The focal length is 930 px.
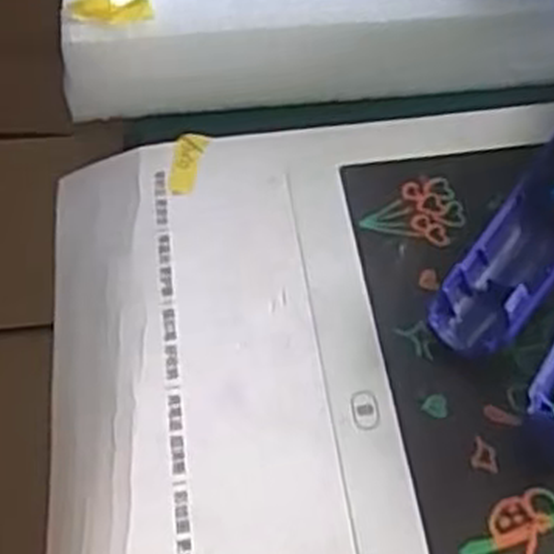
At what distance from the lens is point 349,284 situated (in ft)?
1.125

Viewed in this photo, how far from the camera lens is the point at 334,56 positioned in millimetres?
373

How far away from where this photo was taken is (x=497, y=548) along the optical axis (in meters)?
0.286

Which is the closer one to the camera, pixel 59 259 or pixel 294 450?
pixel 294 450

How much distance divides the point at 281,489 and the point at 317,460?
14 millimetres

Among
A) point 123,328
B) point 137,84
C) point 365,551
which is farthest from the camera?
point 137,84

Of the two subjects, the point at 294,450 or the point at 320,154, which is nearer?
the point at 294,450

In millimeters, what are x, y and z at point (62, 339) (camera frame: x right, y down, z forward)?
(-76, 21, 344)

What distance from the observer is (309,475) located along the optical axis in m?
0.301

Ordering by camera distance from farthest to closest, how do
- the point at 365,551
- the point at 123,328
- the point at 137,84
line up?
the point at 137,84 → the point at 123,328 → the point at 365,551

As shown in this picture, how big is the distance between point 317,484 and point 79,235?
0.135 m

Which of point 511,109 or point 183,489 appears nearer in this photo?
point 183,489

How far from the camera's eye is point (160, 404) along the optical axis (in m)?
0.316

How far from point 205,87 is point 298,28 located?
0.154ft

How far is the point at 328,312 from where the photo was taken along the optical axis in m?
0.337

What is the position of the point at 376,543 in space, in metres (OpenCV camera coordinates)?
(0.030, 0.080, 0.289)

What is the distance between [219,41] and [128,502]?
174 millimetres

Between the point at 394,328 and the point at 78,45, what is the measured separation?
0.532ft

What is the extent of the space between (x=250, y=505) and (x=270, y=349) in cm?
5.5

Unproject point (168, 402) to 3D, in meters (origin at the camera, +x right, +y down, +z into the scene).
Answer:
(-0.035, 0.041, 0.317)

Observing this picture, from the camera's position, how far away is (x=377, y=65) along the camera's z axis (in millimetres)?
381

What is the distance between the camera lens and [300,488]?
298 millimetres

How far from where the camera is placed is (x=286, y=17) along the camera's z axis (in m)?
0.361
